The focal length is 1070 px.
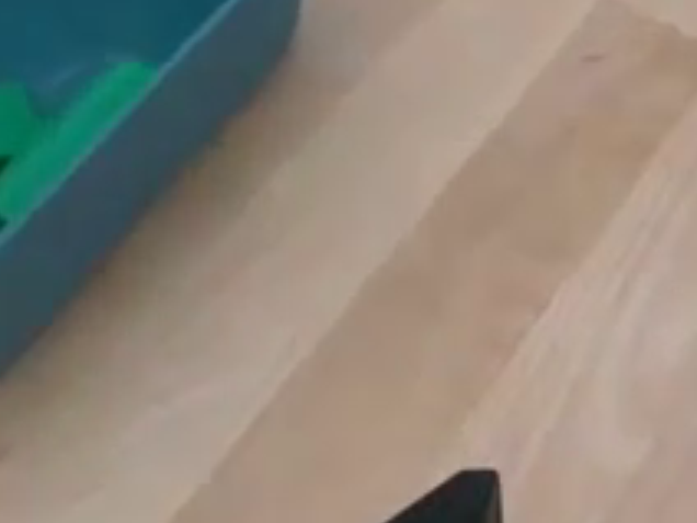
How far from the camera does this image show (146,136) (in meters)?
0.300

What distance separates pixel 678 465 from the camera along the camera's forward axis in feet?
0.886

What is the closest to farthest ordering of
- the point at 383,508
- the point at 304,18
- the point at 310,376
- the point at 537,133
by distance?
the point at 383,508
the point at 310,376
the point at 537,133
the point at 304,18

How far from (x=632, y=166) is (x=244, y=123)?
0.397ft

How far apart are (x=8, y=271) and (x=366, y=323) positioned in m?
0.090

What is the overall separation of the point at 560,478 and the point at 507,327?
0.048 m

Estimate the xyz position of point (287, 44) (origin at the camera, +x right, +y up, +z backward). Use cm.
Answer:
(-1.7, 6.8, -35.5)

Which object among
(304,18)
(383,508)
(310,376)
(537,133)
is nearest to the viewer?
(383,508)

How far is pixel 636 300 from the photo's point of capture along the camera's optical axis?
0.985ft

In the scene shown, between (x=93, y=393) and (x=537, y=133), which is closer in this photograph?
(x=93, y=393)

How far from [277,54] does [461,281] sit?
9.6 cm

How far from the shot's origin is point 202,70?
0.306 metres

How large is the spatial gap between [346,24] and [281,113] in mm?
43

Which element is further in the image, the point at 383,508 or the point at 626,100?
the point at 626,100

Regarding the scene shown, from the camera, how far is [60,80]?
14.23 inches

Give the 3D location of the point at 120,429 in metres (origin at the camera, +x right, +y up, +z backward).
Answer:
(-0.057, -0.044, -0.292)

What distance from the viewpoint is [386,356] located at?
11.68 inches

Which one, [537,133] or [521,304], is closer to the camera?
[521,304]

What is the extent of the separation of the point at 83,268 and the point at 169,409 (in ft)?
0.147

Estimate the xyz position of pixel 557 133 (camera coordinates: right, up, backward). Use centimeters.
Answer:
(6.6, 4.1, -33.8)

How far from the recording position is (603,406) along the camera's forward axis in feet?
0.927

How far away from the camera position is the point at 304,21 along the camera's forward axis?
37.2 cm

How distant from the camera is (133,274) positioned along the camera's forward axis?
31.9 cm
